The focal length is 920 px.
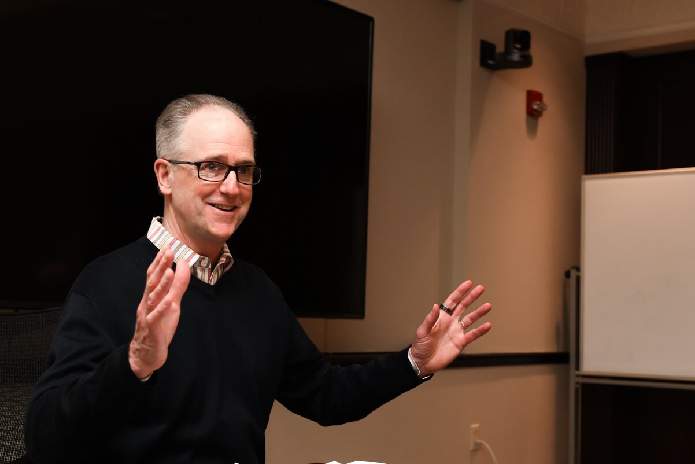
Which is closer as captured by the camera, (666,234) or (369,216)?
(369,216)

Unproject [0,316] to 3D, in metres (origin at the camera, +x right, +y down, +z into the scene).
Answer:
(-0.75, 0.18, 1.99)

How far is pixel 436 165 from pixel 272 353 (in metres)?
2.65

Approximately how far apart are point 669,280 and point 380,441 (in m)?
1.74

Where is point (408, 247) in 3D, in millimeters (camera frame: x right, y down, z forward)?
(276, 72, 4143)

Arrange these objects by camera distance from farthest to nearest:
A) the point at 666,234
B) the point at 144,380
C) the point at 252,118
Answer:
the point at 666,234 → the point at 252,118 → the point at 144,380

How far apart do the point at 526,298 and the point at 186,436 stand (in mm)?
3511

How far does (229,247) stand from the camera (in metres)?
2.93

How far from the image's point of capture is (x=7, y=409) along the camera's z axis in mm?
1912

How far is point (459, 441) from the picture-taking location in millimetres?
4373

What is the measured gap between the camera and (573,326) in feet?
16.3

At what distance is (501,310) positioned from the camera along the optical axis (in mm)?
4687

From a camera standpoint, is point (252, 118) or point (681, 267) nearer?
point (252, 118)

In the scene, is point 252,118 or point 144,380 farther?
point 252,118

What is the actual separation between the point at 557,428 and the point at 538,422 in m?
0.23

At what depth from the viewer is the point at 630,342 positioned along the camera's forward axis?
15.3 feet

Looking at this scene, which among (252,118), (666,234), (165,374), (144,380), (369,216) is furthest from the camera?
(666,234)

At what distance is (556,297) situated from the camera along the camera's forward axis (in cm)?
514

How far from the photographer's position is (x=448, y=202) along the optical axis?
4432 mm

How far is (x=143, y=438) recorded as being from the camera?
1.55 meters

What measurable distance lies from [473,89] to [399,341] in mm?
1322

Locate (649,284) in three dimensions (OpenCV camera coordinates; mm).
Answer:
(1528, 268, 4656)

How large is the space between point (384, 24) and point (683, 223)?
182cm
